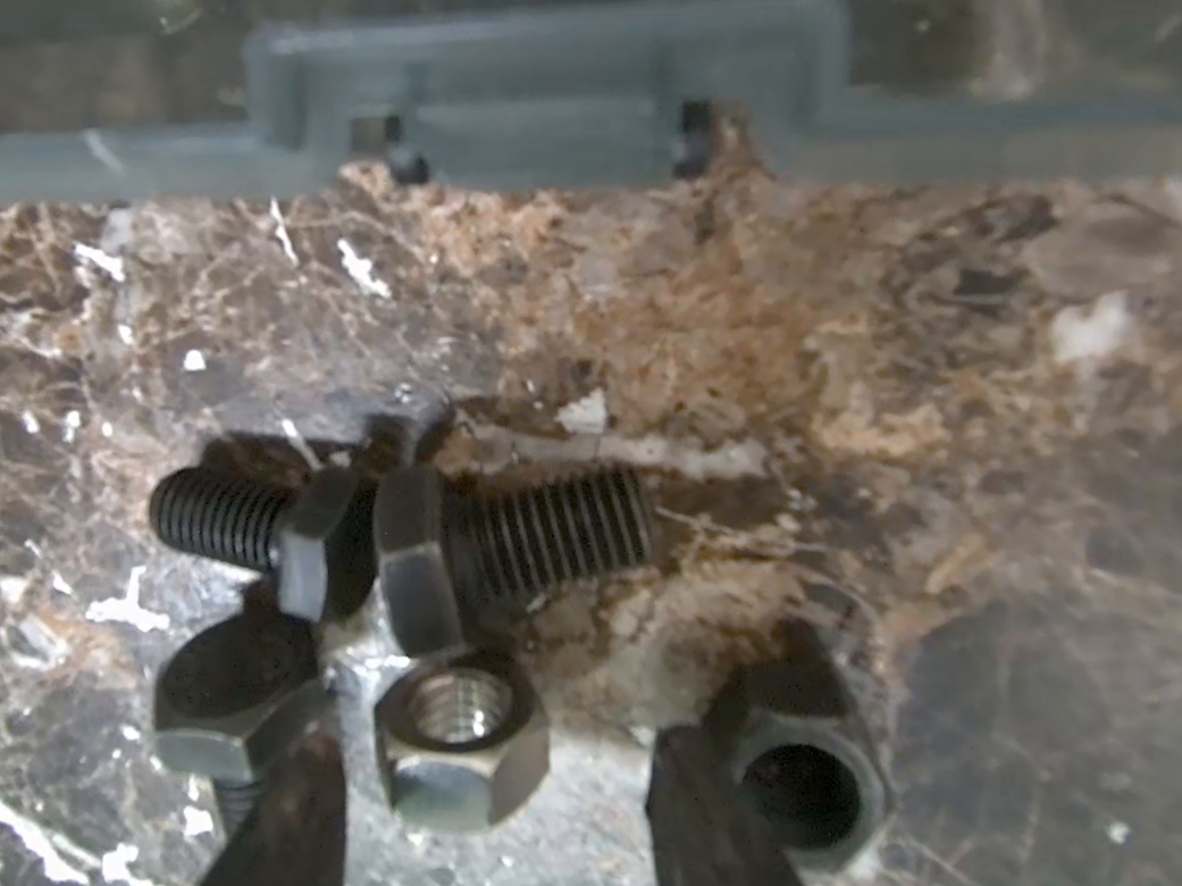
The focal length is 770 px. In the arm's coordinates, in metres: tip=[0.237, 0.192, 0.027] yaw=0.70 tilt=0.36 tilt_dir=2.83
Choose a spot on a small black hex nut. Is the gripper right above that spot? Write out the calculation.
Small black hex nut: pixel (462, 754)
Where the gripper would land: (501, 775)
Gap right in the picture ≈ -0.005 m
Gap up in the picture ≈ 0.003 m
Picture right, in the arm's axes = (cos(yaw), sin(yaw)) = (cos(0.70), sin(0.70)) = (0.765, 0.644)
Picture up, in the arm's axes = (-sin(yaw), cos(yaw)) = (-0.644, 0.765)
Move = gap right × picture right + gap up × picture up = -0.005 × (0.765, 0.644) + 0.003 × (-0.644, 0.765) = (-0.006, -0.001) m
New position = tip + move = (0.237, 0.192) + (-0.006, -0.001) = (0.231, 0.191) m
Length of the move = √((-0.006)² + (-0.001)²) = 0.006 m
Lined up (within 0.02 m)? 0.006 < 0.02, so yes
